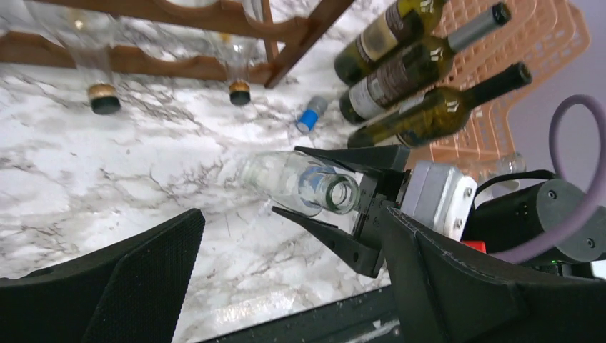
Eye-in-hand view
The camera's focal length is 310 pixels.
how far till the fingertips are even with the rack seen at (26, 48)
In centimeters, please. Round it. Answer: 23 centimeters.
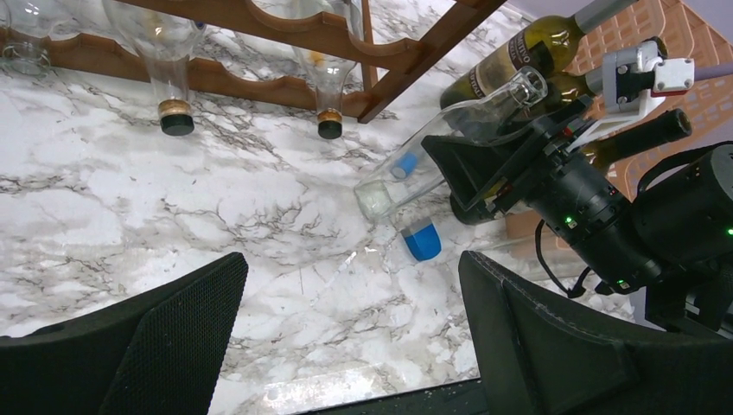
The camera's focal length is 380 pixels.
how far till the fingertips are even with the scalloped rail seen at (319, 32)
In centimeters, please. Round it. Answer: 27 centimeters.
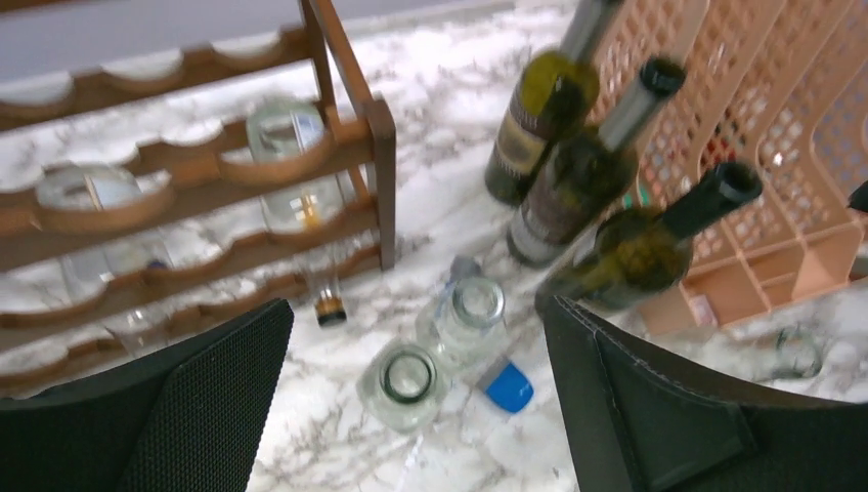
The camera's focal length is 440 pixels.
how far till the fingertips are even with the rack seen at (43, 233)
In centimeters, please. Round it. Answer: 8 centimeters.
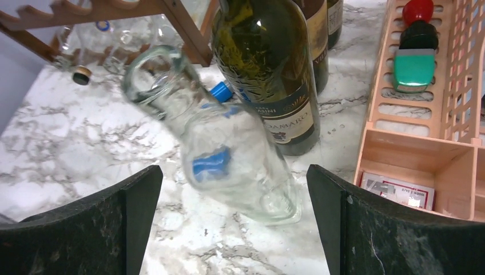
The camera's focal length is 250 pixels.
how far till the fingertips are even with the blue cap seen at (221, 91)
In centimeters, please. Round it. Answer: 22 centimeters.
